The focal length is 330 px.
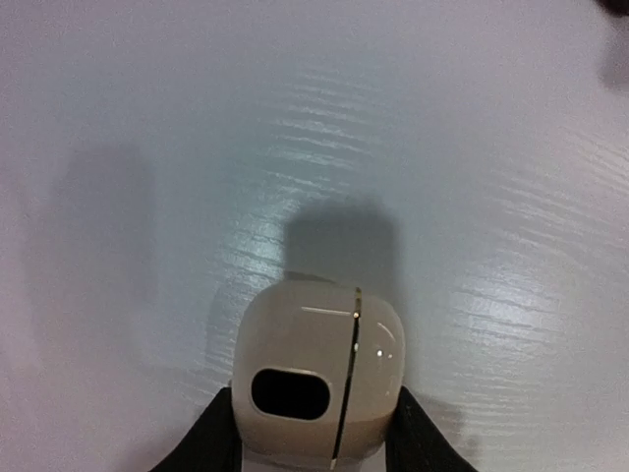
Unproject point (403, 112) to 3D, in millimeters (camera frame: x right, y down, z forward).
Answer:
(31, -40, 105)

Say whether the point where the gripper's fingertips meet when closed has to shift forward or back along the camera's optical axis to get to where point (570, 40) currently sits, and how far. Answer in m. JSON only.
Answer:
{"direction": "forward", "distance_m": 0.017}

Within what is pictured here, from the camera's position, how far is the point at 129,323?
3.86 inches

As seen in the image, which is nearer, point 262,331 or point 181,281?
point 262,331

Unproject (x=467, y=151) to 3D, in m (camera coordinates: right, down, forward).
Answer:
(0.053, -0.027, 0.104)

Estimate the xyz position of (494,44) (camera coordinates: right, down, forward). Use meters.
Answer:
(0.075, -0.076, 0.108)

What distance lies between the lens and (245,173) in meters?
0.103

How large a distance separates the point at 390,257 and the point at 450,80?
0.068 metres

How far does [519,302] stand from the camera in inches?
3.88

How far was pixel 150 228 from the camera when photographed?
0.101m

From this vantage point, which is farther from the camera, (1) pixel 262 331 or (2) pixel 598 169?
(2) pixel 598 169

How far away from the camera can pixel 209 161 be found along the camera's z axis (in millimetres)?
103

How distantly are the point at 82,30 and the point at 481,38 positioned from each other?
17.5 cm

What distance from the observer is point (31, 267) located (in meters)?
0.099

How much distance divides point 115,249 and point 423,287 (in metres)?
0.102

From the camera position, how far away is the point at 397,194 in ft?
0.335

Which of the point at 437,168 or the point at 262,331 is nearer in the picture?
the point at 262,331

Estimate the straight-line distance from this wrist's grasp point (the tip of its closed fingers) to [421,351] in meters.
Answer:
0.038

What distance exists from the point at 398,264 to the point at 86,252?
10.6 cm

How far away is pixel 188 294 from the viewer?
0.099m

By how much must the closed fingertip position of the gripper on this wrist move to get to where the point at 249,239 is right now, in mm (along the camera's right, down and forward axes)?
(-19, -50, 8)

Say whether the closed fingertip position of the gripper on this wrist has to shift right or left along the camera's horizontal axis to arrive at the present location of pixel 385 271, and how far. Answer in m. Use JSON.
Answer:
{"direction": "right", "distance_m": 0.022}

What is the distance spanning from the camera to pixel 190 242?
0.101 m

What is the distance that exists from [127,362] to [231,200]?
0.066m
